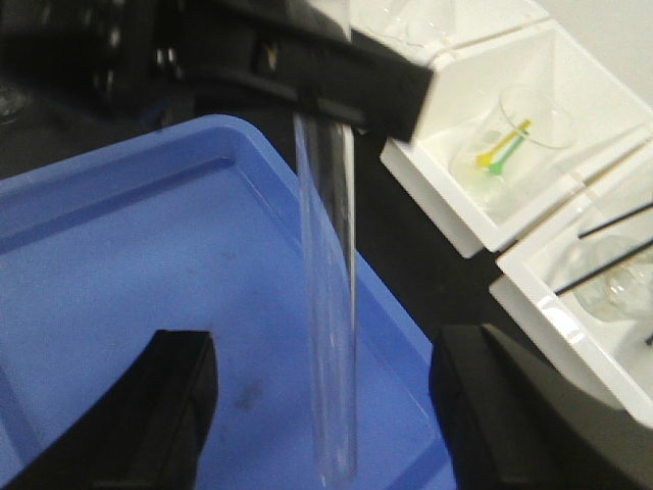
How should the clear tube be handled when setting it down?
Gently, without knocking it
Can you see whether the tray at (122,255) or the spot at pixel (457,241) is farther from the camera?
the spot at pixel (457,241)
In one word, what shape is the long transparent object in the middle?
Cylindrical
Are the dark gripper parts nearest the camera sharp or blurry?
Blurry and out of focus
